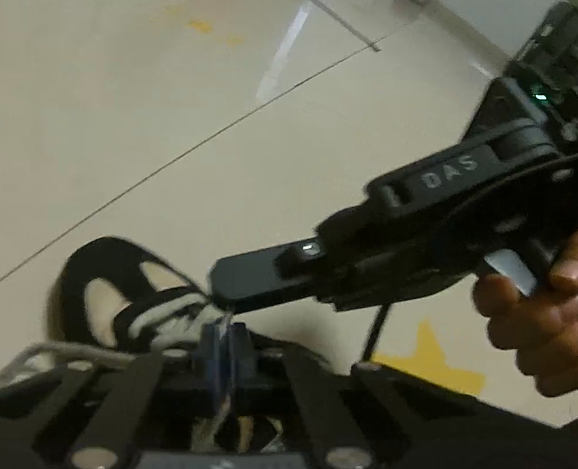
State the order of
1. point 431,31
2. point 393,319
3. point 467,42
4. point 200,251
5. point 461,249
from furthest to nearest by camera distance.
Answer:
point 467,42 > point 431,31 > point 393,319 > point 200,251 > point 461,249

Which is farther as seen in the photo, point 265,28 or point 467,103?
point 467,103

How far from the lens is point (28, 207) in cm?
28.5

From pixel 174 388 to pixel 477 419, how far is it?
2.47 inches

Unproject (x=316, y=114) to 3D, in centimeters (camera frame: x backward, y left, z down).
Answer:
(-61.4, -4.2, -17.2)

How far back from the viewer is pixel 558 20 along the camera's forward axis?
202.0 centimetres

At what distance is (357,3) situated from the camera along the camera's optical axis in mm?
1476

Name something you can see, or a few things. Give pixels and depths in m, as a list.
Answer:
- black suede shoe (101,280): 0.233 m

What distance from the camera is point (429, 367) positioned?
0.388 meters

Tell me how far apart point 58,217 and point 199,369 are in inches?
9.80

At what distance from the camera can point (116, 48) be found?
19.29 inches

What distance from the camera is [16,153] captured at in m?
0.310

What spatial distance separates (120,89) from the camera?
1.424 feet

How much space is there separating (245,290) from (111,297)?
8.7 centimetres

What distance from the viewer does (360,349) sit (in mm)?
359

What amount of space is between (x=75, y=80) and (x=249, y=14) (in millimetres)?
512

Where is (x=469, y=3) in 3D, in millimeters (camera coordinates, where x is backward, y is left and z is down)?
(-2778, -1443, -1725)

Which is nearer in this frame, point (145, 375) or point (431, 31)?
point (145, 375)
